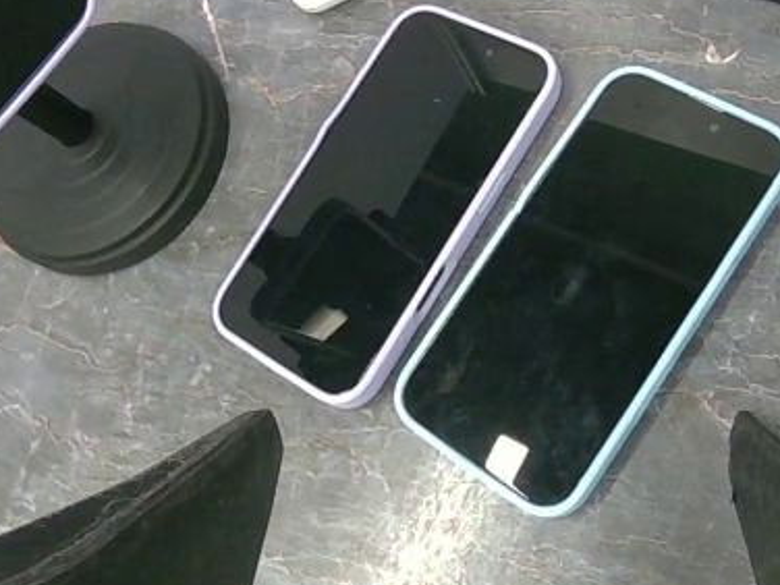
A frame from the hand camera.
If the robot turned its wrist camera as little as possible so that the black phone stand at pixel 108,160 ended up dead centre, would it turn left or right?
Answer:
left
If this picture were projected onto a screen, which side would the black phone stand at pixel 108,160 be on for the audience in front: left or right?
Answer:
left
